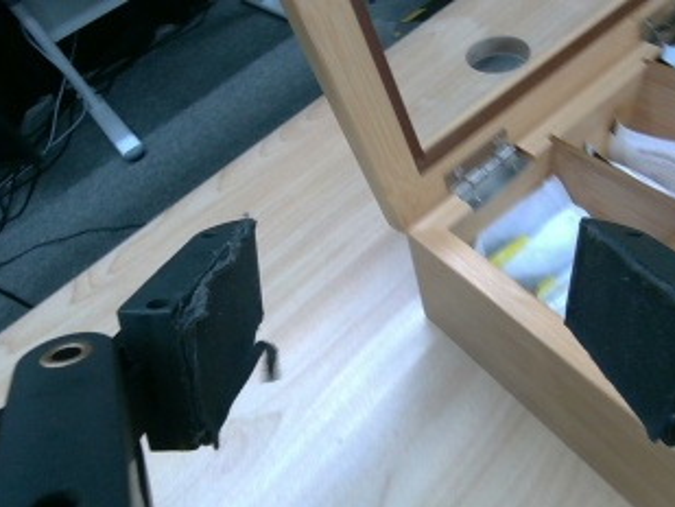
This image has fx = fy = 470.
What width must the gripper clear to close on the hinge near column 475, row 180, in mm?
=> approx. 18 millimetres
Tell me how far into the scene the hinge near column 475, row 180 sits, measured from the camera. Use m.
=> approx. 0.205 metres
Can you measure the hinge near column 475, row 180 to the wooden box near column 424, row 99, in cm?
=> approx. 17.9 centimetres
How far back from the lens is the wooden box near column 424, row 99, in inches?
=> approx. 14.2 inches
